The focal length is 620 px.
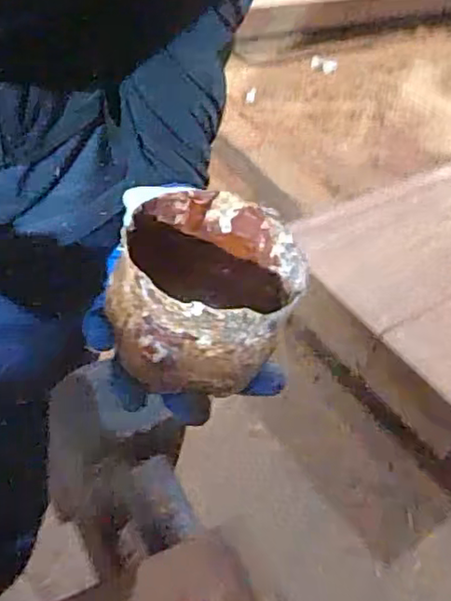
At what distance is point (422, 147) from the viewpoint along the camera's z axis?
224.9 centimetres

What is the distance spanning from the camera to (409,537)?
1.235 m

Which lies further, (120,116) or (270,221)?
(120,116)

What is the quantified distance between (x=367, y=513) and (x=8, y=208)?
1045mm

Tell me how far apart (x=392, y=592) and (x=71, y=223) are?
996 mm

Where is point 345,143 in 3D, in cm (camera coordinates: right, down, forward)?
(39.6, -54.9, 214.3)

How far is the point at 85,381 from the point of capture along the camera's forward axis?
0.445 meters

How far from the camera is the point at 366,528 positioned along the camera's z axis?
124.4 cm

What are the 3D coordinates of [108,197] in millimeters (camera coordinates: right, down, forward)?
(-84, -75, 426)

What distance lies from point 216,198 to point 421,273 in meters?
1.170

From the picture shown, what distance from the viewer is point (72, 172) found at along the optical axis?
417 millimetres

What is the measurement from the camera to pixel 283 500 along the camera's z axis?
1278 millimetres

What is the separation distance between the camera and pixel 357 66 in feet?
8.282

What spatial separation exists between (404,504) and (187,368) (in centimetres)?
106.4

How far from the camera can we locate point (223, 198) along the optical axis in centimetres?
33.1

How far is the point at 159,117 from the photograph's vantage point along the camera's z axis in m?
0.392

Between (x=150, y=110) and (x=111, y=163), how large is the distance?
0.049m

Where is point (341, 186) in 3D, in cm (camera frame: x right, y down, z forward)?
(34.7, -36.7, 196.1)

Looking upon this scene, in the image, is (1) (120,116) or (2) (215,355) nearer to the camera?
(2) (215,355)

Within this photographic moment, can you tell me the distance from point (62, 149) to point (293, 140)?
1.816m
